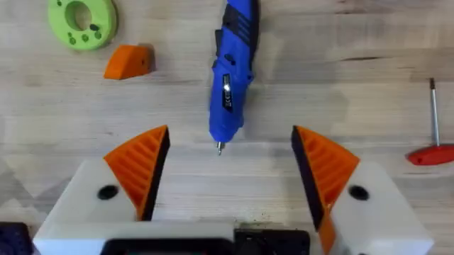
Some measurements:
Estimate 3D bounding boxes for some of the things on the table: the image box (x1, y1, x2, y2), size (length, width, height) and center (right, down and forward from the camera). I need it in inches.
orange plastic part: [104, 45, 153, 80]; [1.5, 1.1, 3.4]; [-4.8, -3.4, 13.1] in

